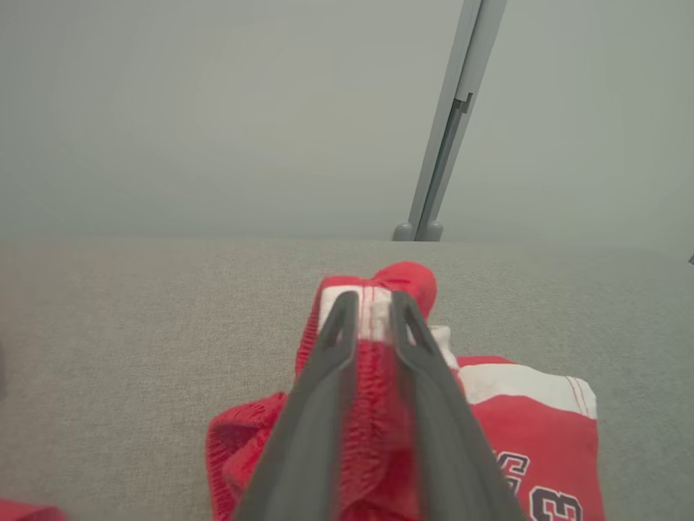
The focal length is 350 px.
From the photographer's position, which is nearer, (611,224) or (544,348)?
(544,348)

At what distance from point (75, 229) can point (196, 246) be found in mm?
375

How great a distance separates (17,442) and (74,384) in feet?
0.132

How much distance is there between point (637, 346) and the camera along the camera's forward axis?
31.3 centimetres

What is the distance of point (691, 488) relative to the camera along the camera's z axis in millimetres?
203

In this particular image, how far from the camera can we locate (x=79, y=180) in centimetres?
57.7

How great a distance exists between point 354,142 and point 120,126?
354 millimetres

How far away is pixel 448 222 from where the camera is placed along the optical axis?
78.7 cm

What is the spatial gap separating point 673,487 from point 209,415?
30.9 centimetres

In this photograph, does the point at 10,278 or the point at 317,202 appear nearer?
the point at 10,278

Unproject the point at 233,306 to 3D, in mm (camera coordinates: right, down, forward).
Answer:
(-93, 39, 303)

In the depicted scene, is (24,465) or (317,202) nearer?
(24,465)

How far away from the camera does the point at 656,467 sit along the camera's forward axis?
0.701 ft

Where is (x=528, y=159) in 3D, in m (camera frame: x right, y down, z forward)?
(0.380, -0.213, 0.723)

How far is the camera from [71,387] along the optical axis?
0.743ft

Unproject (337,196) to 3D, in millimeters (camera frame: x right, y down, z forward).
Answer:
(-18, -120, 687)

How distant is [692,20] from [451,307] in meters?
0.809

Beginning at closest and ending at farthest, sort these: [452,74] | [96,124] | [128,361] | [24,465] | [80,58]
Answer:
[24,465] < [128,361] < [80,58] < [96,124] < [452,74]

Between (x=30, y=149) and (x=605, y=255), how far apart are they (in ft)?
2.793

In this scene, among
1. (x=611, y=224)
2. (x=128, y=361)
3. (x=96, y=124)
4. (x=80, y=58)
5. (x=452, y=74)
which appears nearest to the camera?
(x=128, y=361)

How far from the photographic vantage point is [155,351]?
25.6 cm

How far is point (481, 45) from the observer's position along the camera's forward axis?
58.8cm

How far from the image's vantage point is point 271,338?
276 millimetres
